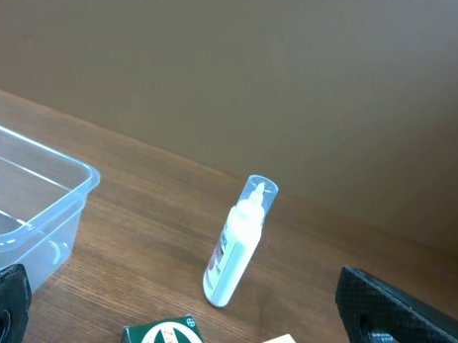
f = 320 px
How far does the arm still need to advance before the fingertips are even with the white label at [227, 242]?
Along the tool axis, the white label at [227, 242] sits beyond the tool tip by 17.9 cm.
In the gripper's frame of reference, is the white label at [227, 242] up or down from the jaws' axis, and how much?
The TCP, moving up or down in the gripper frame to center on the white label at [227, 242], needs to go 12.7 cm down.
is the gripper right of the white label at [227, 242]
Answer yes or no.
No
